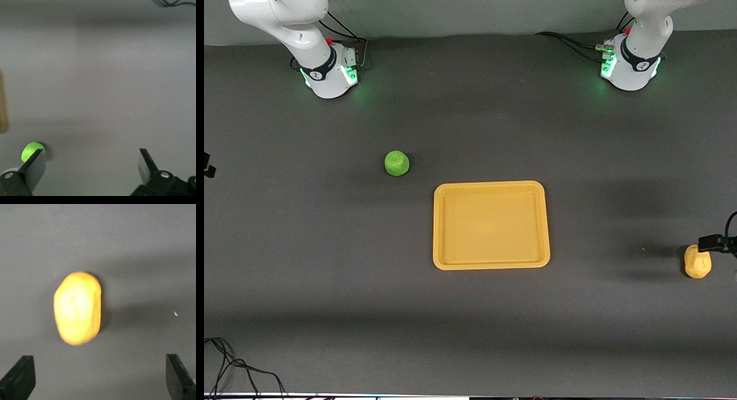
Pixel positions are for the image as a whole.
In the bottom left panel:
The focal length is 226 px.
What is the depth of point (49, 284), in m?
0.31
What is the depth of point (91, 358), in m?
0.33
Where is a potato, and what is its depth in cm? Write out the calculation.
Location: (78, 308)
Opposite edges: (77, 272), (77, 345)
Size in pixels = 345 - 272 = 73 px
Physical size ≈ 9.3 cm
Depth = focal length * physical size / size in pixels = 226 * 9.3 / 73 = 28.8 cm
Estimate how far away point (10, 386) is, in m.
0.12
